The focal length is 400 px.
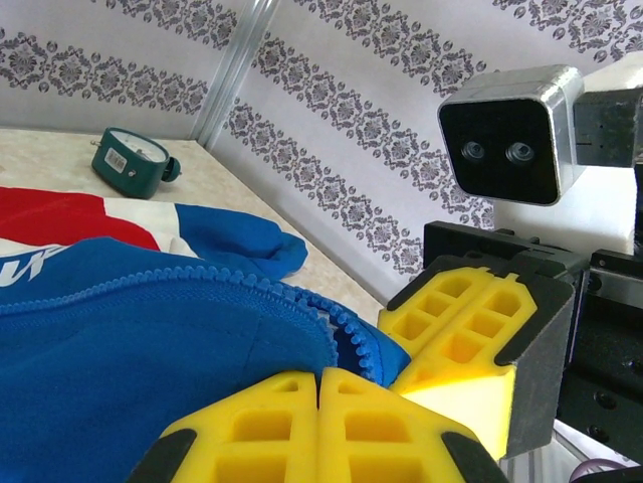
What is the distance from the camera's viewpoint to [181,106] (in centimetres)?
73.5

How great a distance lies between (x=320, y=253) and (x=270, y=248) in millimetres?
139

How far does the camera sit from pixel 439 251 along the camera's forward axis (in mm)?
183

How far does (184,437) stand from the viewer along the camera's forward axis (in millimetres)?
63

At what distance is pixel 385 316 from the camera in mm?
144

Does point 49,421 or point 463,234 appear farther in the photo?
point 463,234

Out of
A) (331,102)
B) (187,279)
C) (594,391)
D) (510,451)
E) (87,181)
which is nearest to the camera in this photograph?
(187,279)

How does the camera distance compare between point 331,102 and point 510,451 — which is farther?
point 331,102

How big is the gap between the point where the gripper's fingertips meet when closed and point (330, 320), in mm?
16

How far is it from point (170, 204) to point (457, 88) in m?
0.45

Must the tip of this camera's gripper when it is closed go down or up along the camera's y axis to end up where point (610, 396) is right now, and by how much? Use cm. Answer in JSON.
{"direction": "down", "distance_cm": 2.1}

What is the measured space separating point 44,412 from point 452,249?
15.7cm

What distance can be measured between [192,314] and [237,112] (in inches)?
29.60

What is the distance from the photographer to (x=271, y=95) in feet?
2.43

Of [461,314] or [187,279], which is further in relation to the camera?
[461,314]

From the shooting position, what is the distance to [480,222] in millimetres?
608

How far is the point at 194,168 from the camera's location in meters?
0.67

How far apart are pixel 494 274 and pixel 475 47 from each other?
54.4 cm

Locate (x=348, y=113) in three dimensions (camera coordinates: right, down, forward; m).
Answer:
(0.057, -0.225, 0.676)

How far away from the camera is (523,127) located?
125 mm

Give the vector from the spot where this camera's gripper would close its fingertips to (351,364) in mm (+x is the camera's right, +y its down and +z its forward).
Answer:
(8, -4, 7)

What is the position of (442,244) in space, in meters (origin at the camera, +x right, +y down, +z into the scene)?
(0.059, 0.000, 0.181)

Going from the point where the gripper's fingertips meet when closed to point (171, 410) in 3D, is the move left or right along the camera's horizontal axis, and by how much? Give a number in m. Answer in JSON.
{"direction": "left", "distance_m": 0.035}

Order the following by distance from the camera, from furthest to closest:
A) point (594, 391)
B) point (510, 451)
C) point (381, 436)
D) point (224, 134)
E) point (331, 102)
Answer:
1. point (224, 134)
2. point (331, 102)
3. point (594, 391)
4. point (510, 451)
5. point (381, 436)

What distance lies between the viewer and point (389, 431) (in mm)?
73

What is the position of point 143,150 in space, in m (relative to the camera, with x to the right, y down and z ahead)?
(-0.221, -0.122, 0.507)

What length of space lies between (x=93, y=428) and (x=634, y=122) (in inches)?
6.64
